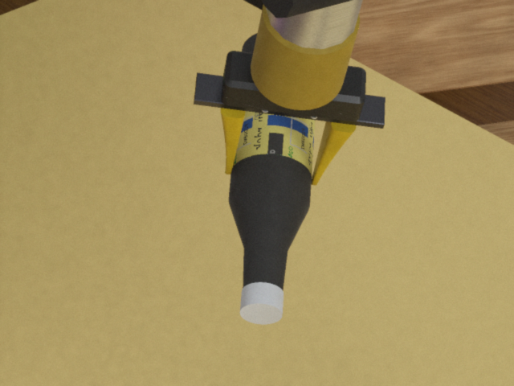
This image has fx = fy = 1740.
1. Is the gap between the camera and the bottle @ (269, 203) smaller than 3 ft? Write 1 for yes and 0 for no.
0
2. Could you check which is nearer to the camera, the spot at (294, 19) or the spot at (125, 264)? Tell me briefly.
The spot at (294, 19), it seems.
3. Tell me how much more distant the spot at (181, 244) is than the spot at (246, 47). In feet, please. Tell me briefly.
Roughly 0.8 ft.
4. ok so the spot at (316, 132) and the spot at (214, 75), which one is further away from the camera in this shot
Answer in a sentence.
The farther one is the spot at (316, 132).
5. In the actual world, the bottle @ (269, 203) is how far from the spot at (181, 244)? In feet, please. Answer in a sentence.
The distance is about 1.1 ft.
